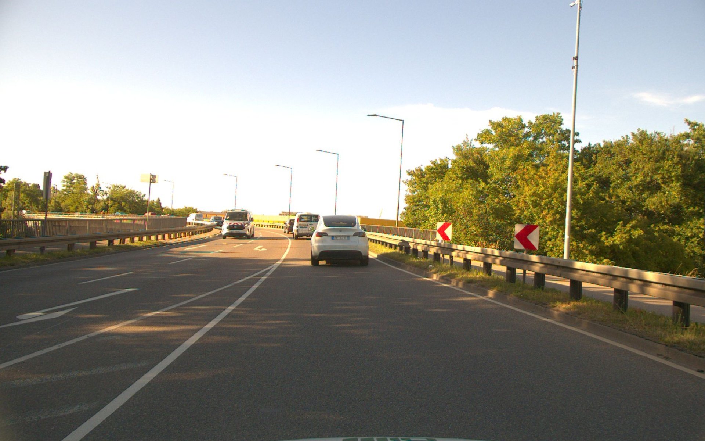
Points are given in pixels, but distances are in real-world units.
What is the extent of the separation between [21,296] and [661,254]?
27.4 meters

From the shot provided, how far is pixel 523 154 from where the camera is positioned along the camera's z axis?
124 feet

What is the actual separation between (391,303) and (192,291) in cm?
440

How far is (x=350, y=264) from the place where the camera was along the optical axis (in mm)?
20079

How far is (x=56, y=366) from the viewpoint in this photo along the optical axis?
623cm

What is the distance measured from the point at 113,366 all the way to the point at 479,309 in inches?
250

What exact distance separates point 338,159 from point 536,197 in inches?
1614

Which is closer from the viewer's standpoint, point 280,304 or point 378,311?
point 378,311

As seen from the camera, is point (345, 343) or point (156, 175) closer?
point (345, 343)

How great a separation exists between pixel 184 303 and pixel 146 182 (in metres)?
22.2

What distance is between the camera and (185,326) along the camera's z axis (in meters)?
8.69

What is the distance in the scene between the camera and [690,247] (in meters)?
33.4

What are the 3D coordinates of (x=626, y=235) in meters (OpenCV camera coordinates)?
(12.23, 0.82, 26.99)

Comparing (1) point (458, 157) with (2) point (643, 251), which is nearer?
(2) point (643, 251)

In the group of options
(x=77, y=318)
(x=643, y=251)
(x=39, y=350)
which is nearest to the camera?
(x=39, y=350)

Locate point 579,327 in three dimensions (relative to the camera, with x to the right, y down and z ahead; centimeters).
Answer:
(327, 155, 874)

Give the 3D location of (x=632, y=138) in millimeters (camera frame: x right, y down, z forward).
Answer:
(17573, -4778, 37975)

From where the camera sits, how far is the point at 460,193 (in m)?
29.2

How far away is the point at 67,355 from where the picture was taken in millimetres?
6696

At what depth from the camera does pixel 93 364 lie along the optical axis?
628 centimetres

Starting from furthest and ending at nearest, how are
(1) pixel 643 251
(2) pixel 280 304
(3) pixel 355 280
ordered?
(1) pixel 643 251
(3) pixel 355 280
(2) pixel 280 304

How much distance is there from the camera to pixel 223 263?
67.7 ft

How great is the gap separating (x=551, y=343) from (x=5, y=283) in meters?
12.7
